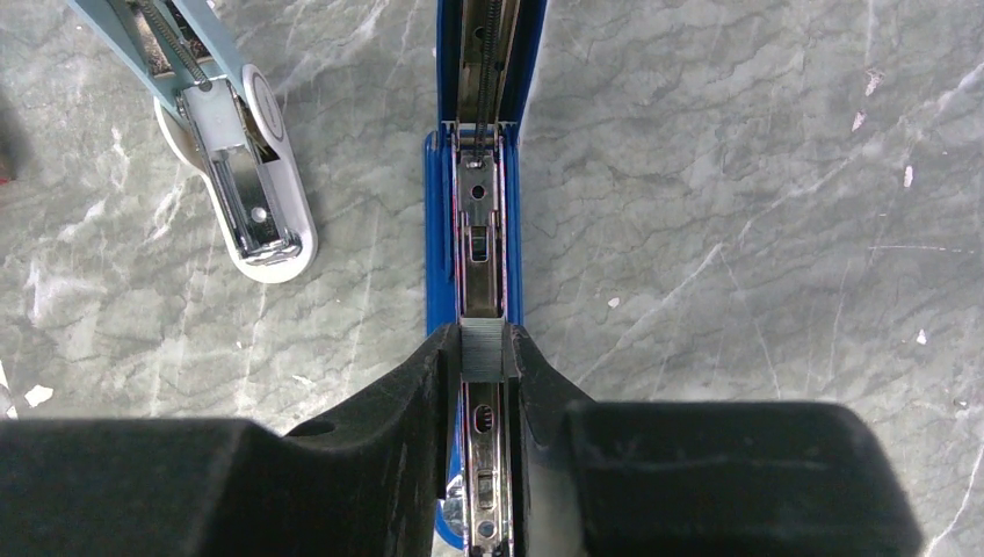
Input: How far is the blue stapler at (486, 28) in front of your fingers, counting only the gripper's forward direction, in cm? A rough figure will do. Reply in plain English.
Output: The approach depth from the fingertips to the blue stapler at (486, 28) is about 3 cm.
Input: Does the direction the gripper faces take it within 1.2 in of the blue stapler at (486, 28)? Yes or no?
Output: No
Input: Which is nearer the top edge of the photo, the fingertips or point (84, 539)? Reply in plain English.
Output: The fingertips are closer to the top edge than point (84, 539).
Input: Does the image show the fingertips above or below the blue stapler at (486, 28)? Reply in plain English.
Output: The fingertips appear below the blue stapler at (486, 28) in the image.
